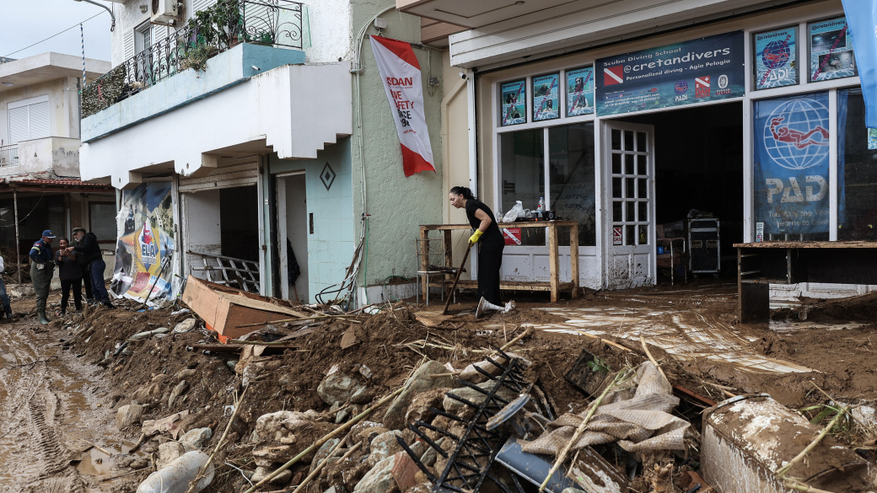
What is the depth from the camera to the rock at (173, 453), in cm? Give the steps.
Edges: (157, 464), (184, 446)
True size across the line of sight ≈ 27.6 cm
Size in pixels = √((184 - 157)² + (464 - 446)²) = 32 px
Focal length ≈ 700 px
Depth = focal length × true size / size in pixels = 700 × 27.6 / 32 = 603.8 cm
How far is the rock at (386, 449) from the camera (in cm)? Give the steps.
Edges: (400, 431), (370, 464)
True size across the line of sight ≈ 30.0 cm
Size in pixels = √((400 - 370)² + (464 - 431)²) = 45 px
Depth = focal length × true size / size in pixels = 700 × 30.0 / 45 = 466.7 cm
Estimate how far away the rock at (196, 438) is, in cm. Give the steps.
Edges: (185, 448), (210, 428)
True size across the line of sight ≈ 28.0 cm
Size in pixels = √((210 - 185)² + (448 - 428)²) = 32 px
Depth = focal length × true size / size in pixels = 700 × 28.0 / 32 = 612.5 cm
